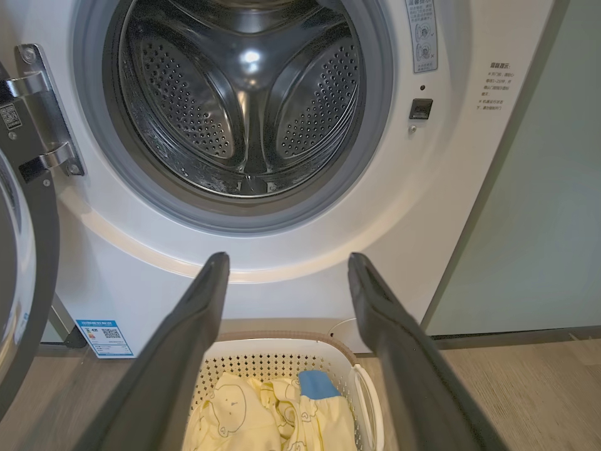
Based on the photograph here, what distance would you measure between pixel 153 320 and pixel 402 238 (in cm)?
41.5

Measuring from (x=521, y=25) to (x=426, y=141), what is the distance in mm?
135

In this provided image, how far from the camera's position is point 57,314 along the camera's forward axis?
1.647 ft

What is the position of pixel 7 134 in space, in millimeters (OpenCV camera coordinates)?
(-268, -83, 260)

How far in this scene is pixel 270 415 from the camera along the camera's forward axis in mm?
439

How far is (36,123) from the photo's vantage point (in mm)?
291

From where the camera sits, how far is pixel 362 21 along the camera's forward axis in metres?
0.28

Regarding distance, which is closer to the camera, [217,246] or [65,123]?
[65,123]

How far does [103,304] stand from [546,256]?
0.69 m

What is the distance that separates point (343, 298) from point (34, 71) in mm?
478

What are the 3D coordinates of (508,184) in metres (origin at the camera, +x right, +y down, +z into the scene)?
(0.259, -0.051, 0.384)

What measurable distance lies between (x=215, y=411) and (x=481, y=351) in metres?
0.54

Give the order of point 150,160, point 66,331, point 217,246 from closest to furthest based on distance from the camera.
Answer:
point 150,160
point 217,246
point 66,331

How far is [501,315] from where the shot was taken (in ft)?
1.83

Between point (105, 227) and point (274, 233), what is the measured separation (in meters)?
0.22

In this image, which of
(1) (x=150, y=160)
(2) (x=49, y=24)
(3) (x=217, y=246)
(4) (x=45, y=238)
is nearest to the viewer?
(2) (x=49, y=24)

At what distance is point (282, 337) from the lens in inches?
19.38

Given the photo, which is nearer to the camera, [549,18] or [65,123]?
[549,18]

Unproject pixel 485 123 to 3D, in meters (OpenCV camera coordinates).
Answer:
(0.200, -0.111, 0.332)

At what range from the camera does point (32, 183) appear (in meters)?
0.29

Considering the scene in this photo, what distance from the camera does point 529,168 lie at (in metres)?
0.37

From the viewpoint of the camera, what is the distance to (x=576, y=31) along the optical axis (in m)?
0.28
